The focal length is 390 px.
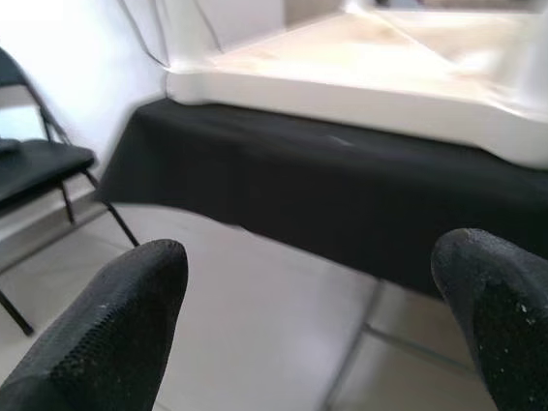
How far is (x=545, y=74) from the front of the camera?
237 millimetres

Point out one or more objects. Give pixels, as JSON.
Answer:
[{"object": "white table", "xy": [386, 73]}]

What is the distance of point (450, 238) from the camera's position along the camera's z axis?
0.096 meters

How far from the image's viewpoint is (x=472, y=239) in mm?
87

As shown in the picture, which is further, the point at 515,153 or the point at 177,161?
the point at 177,161

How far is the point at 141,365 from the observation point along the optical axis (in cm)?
7.4

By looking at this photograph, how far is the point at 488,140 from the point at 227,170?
7.97 inches

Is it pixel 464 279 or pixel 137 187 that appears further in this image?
pixel 137 187

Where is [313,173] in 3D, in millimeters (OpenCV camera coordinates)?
(31, -24, 303)

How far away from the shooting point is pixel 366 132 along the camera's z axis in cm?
31.1

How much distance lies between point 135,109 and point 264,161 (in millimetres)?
144

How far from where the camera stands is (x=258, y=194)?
1.102 ft

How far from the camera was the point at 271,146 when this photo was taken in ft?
1.049

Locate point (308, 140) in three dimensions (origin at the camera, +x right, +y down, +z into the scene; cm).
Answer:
(2.8, -5.1, 31.2)

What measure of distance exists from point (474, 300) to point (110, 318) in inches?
2.77

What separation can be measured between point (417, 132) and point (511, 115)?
0.062m

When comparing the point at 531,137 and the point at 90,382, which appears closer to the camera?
the point at 90,382

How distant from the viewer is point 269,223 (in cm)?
34.2
